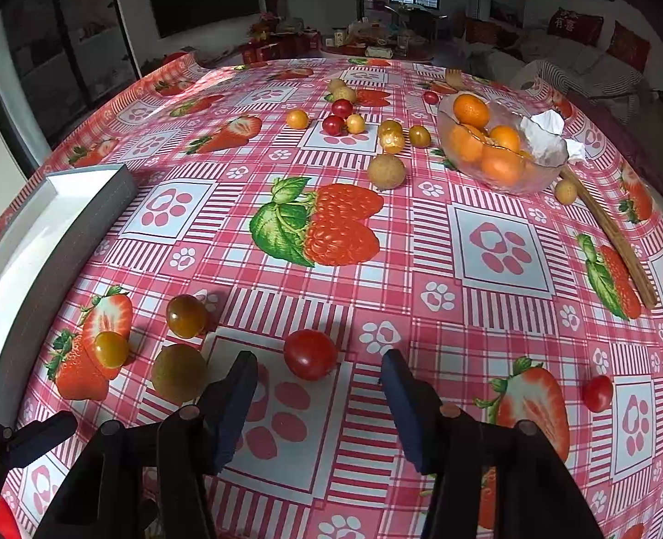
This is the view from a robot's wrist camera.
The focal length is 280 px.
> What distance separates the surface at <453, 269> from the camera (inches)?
Close to 6.1 inches.
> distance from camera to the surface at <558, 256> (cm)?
About 16.0 centimeters from the camera.
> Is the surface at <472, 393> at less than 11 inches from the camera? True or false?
True.
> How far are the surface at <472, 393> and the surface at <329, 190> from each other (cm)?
Somewhere around 15.8 centimeters.
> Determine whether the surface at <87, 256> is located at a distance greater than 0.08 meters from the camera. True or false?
True.
